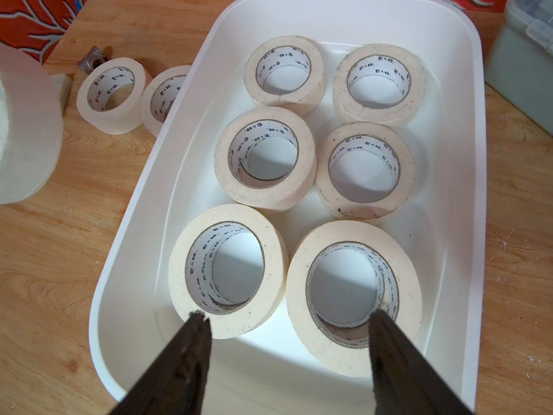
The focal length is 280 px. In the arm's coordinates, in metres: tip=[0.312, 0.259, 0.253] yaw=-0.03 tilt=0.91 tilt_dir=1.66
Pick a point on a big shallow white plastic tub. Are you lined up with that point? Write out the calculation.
Big shallow white plastic tub: at (269, 381)
Going straight down, the gripper lands at: (317, 316)
Offset right in the picture ≈ -0.056 m
Offset up in the picture ≈ -0.058 m
Picture right, in the arm's axes = (cos(yaw), sin(yaw)) = (cos(-0.03), sin(-0.03)) = (1.000, -0.030)
Picture up, in the arm's axes = (-sin(yaw), cos(yaw)) = (0.030, 1.000)
Move = offset right · picture right + offset up · picture up = -0.056 · (1.000, -0.030) + (-0.058) · (0.030, 1.000) = (-0.058, -0.056) m
New position = tip + move = (0.312, 0.259) + (-0.058, -0.056) = (0.254, 0.203) m
Distance to move = √((-0.058)² + (-0.056)²) = 0.081 m
Lined up (within 0.02 m)? 0.081 ≥ 0.02, so no
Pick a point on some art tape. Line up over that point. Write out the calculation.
Art tape: at (195, 293)
Going straight down, the gripper lands at: (317, 316)
Offset right in the picture ≈ -0.120 m
Offset up in the picture ≈ 0.017 m
Picture right, in the arm's axes = (cos(yaw), sin(yaw)) = (cos(-0.03), sin(-0.03)) = (1.000, -0.030)
Picture up, in the arm's axes = (-sin(yaw), cos(yaw)) = (0.030, 1.000)
Move = offset right · picture right + offset up · picture up = -0.120 · (1.000, -0.030) + 0.017 · (0.030, 1.000) = (-0.119, 0.021) m
New position = tip + move = (0.312, 0.259) + (-0.119, 0.021) = (0.193, 0.280) m
Distance to move = √((-0.119)² + 0.021²) = 0.121 m
Lined up already (within 0.02 m)? 0.121 ≥ 0.02, so no
